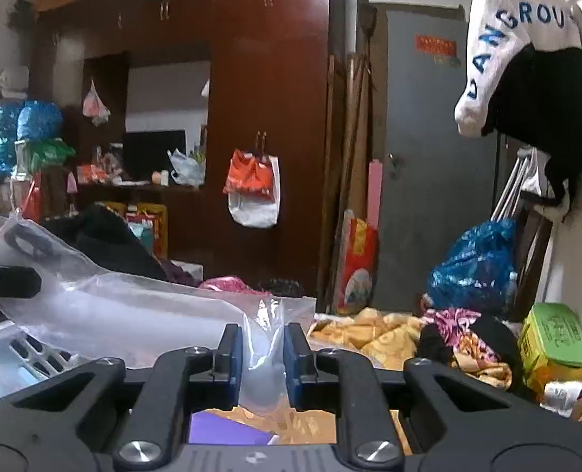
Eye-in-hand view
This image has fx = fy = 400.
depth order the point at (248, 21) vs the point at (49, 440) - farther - The point at (248, 21)
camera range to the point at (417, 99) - 2.45 meters
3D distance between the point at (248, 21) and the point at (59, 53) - 1.80 meters
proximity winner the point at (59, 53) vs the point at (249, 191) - The point at (249, 191)
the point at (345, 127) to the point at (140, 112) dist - 1.79 meters
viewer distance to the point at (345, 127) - 2.61 meters
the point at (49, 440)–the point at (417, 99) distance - 2.71 meters
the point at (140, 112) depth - 3.22 meters
